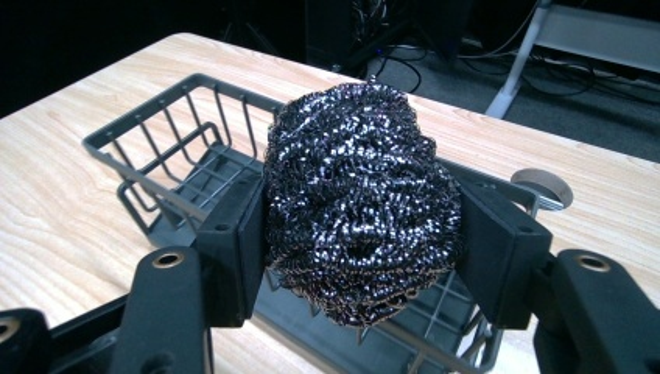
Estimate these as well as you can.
The estimated depth of the steel wool scrubber near (361, 198) from the camera is eight centimetres.
Depth-wise, the surface at (91, 144) exceeds the surface at (612, 276) by thirteen centimetres.
In the real scene, the steel wool scrubber near (361, 198) and the surface at (41, 183) are separated by thirty-seven centimetres, point to point.
From the camera, the surface at (439, 47) is more distant than the surface at (87, 25) by sixty centimetres.
The surface at (354, 98) appears at a camera distance of nine centimetres.
